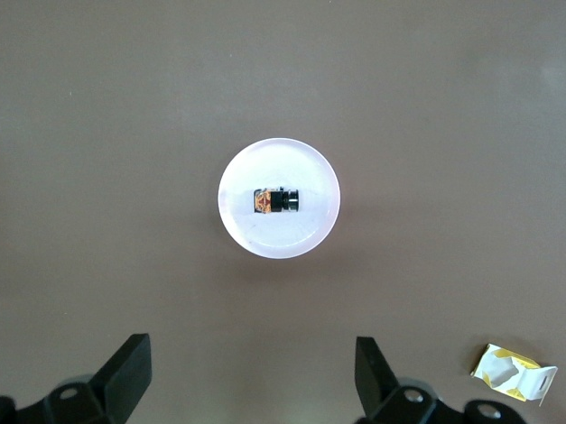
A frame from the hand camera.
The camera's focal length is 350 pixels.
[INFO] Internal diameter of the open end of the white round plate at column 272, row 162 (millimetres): 174 millimetres
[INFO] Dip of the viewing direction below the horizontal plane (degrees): 79°
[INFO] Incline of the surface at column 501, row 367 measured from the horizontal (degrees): 17°
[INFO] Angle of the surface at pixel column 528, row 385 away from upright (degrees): 86°
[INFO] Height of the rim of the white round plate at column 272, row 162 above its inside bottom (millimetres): 12 millimetres
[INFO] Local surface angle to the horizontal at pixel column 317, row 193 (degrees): 6°
